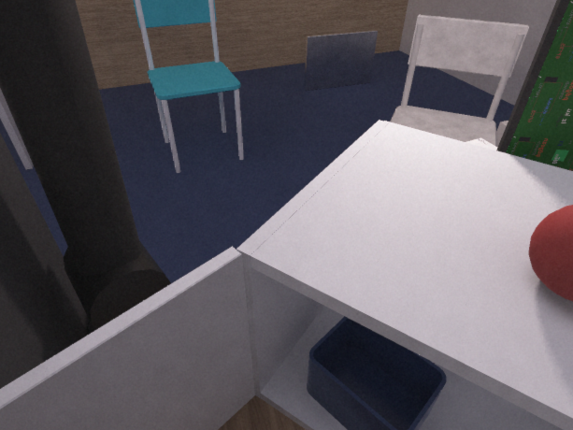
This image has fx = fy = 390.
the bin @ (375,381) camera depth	50 centimeters
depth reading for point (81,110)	34 centimeters
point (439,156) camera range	47 centimeters
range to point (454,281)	32 centimeters
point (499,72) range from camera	161 centimeters
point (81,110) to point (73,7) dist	8 centimeters
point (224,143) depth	249 centimeters
